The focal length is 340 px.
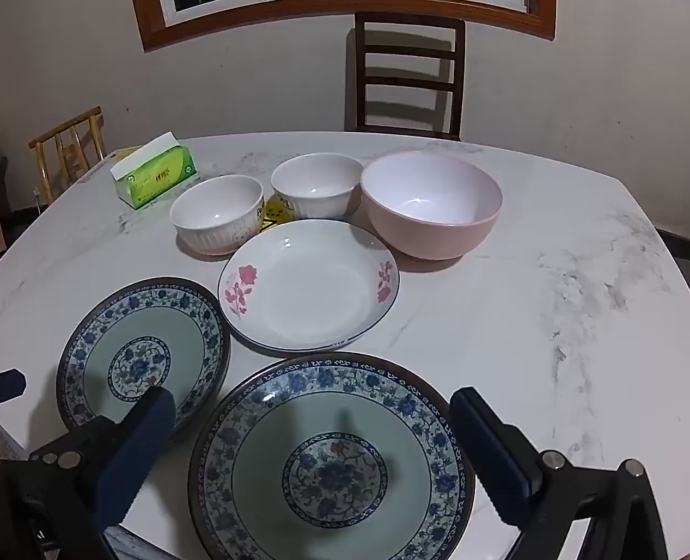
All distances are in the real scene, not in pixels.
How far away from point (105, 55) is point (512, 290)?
5.441 feet

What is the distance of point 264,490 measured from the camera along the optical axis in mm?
196

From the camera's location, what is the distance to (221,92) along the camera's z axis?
3.523ft

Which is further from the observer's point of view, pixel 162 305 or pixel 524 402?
pixel 162 305

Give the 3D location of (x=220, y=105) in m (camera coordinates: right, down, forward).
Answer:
(-0.467, -0.688, 1.115)

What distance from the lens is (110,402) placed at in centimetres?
23.6

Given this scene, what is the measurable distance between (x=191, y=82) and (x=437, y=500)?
142.3cm

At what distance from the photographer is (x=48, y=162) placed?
1189 mm

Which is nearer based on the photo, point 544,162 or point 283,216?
point 283,216

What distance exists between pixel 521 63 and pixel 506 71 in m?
0.069

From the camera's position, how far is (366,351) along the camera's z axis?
284 millimetres

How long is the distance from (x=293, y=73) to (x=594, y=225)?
105.2cm

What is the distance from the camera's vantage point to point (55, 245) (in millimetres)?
431

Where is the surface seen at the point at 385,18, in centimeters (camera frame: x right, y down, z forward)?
(15.0, -80.2, 79.4)

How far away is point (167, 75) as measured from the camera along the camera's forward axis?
3.333 feet

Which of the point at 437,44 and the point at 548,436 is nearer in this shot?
the point at 548,436

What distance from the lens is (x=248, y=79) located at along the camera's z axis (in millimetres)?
1040
